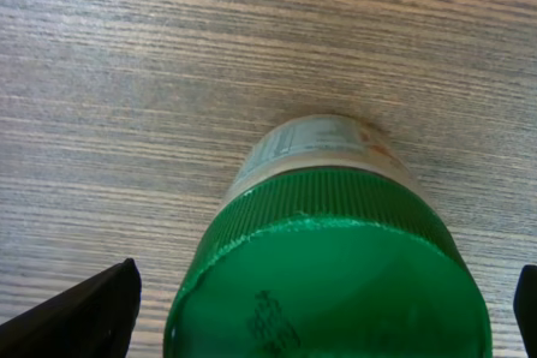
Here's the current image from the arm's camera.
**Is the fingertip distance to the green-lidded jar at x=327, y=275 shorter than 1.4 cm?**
No

